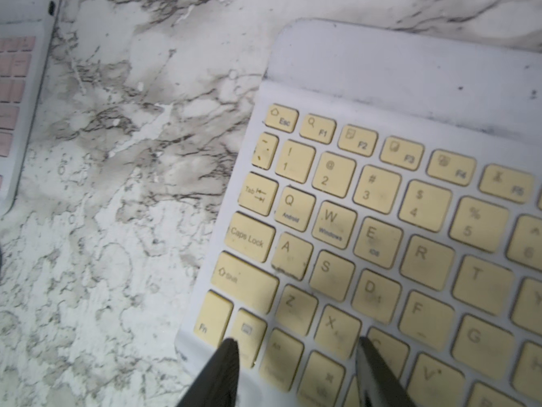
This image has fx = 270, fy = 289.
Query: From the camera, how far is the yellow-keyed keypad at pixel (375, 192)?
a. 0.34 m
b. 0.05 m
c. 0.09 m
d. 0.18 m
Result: c
